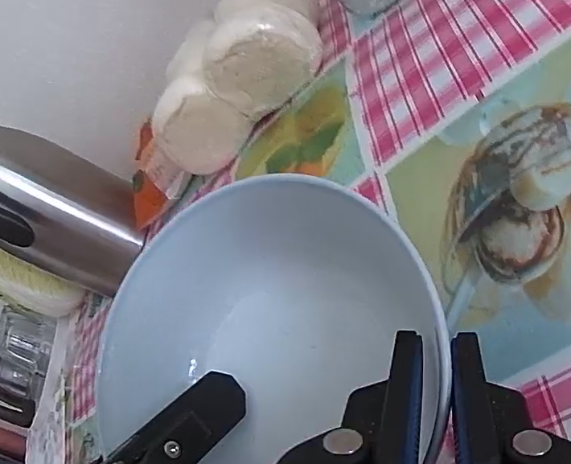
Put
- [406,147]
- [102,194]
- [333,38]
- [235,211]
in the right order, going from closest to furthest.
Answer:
[235,211] → [406,147] → [333,38] → [102,194]

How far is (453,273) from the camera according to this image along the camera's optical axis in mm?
178

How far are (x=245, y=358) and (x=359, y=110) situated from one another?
15.5 centimetres

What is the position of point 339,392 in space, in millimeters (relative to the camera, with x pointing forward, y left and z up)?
(146, -15, -49)

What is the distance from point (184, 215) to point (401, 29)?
0.606 feet

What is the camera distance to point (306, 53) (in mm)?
318

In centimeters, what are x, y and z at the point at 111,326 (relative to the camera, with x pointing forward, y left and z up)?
(15.8, 6.0, -3.1)

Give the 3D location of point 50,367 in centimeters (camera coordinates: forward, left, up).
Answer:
(67.3, 37.0, -19.9)

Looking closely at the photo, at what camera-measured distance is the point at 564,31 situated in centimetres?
17.2

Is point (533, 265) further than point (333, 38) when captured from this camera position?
No

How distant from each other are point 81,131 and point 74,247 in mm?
211

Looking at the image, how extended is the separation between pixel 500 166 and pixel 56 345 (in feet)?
2.28

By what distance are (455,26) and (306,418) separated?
199 mm

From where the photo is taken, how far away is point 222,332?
178 millimetres

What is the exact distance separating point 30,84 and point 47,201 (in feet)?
0.70

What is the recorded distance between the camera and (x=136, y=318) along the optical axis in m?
0.16

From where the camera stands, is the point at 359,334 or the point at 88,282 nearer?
the point at 359,334

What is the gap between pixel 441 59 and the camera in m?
0.23

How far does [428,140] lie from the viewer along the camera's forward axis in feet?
0.70

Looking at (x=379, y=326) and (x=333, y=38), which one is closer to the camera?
(x=379, y=326)

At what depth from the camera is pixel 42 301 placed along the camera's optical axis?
0.59m

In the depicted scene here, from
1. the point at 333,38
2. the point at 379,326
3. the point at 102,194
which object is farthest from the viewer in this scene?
the point at 102,194

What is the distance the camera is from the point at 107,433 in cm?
14.9
